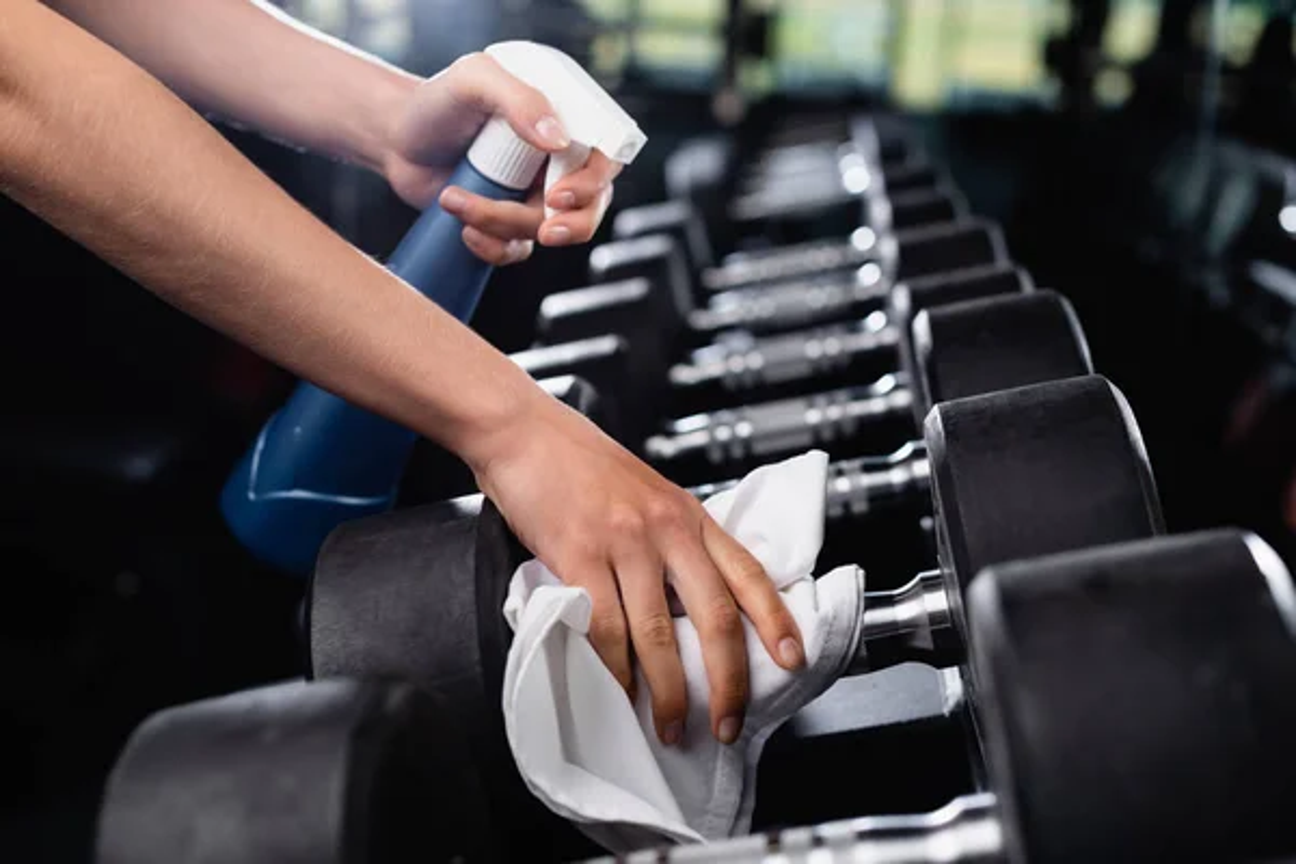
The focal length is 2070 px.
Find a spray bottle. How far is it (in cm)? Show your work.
Pixel: (437, 262)
Opposite edges: (255, 556), (584, 72)
Span in pixels = sqrt((584 - 255)^2 + (556 - 72)^2) = 585 px
Physical span: about 30.3 cm
Depth = focal length * physical span / span in pixels = 2070 * 30.3 / 585 = 107.2 cm
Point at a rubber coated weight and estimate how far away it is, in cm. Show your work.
Pixel: (1035, 474)
Opposite edges: (934, 500), (1145, 450)
Span in pixels = sqrt((1145 - 934)^2 + (500 - 450)^2) = 217 px
Physical span: about 8.8 cm
Depth = focal length * physical span / span in pixels = 2070 * 8.8 / 217 = 83.9 cm
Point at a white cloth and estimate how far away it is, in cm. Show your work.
Pixel: (621, 733)
Opposite edges: (547, 802), (824, 487)
Span in pixels = sqrt((824 - 547)^2 + (802 - 487)^2) = 419 px
Physical span: about 17.2 cm
Depth = focal length * physical span / span in pixels = 2070 * 17.2 / 419 = 85.0 cm
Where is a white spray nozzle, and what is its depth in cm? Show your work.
Pixel: (571, 113)
Opposite edges: (478, 135), (629, 115)
Span in pixels = sqrt((629 - 478)^2 + (135 - 115)^2) = 152 px
Physical span: about 7.4 cm
Depth = focal length * physical span / span in pixels = 2070 * 7.4 / 152 = 100.8 cm
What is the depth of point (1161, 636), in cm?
69.7
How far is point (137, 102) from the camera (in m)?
0.843
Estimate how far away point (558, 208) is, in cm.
100.2
